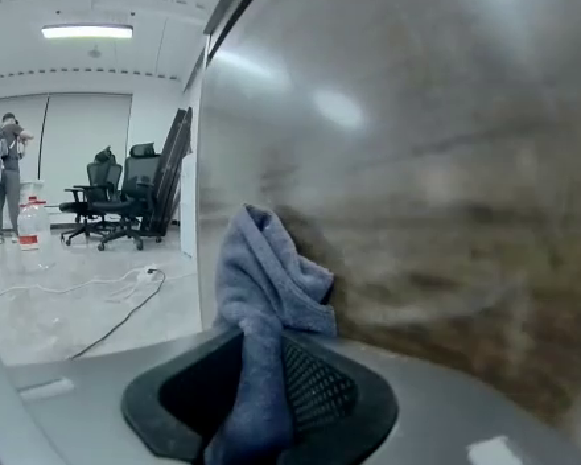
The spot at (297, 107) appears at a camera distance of 10 cm.
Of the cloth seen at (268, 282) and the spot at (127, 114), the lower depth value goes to the cloth seen at (268, 282).
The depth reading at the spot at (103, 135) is 223 cm.
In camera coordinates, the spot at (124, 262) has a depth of 115 cm.
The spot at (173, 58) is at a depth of 214 cm.
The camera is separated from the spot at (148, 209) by 164 cm.
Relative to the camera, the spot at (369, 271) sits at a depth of 8 cm.
